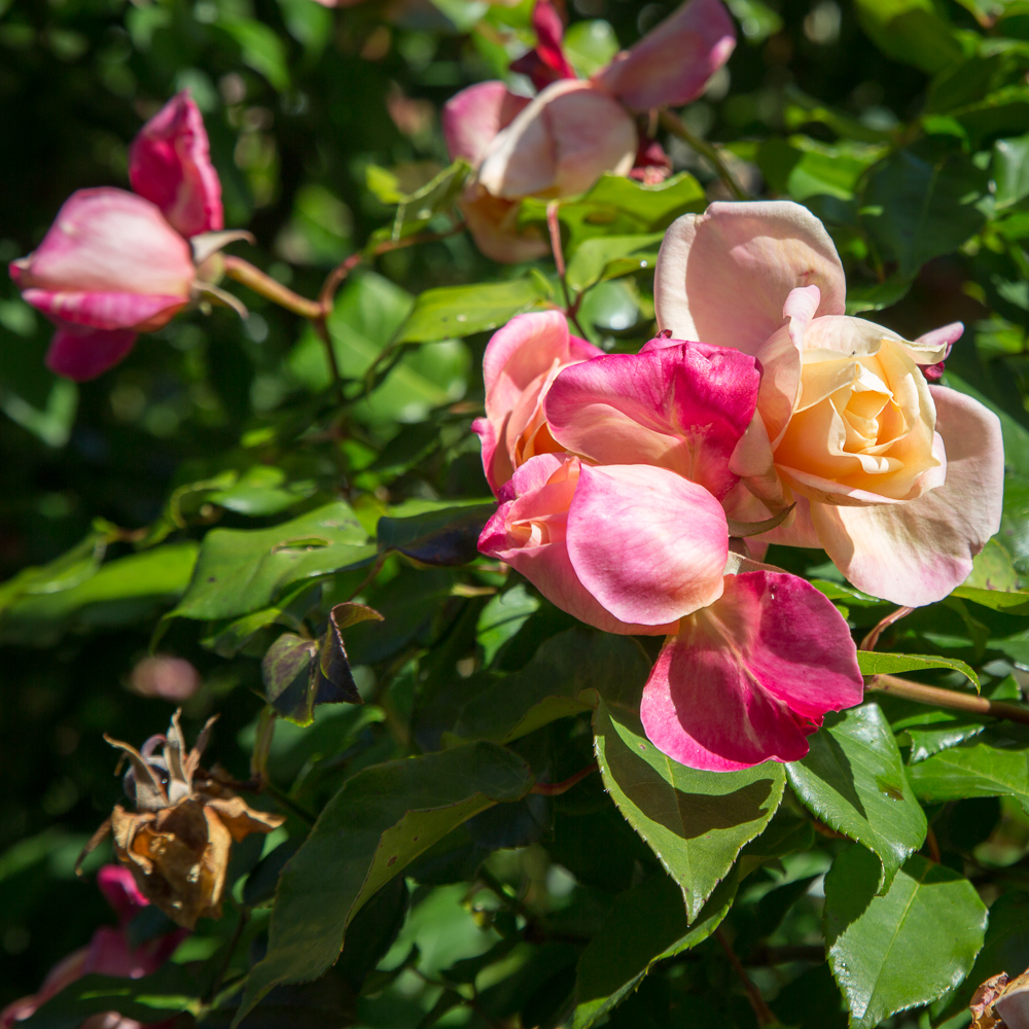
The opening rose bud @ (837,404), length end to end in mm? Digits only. 80
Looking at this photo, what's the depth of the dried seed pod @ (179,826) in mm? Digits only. 293
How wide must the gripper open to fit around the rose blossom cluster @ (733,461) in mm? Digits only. 97
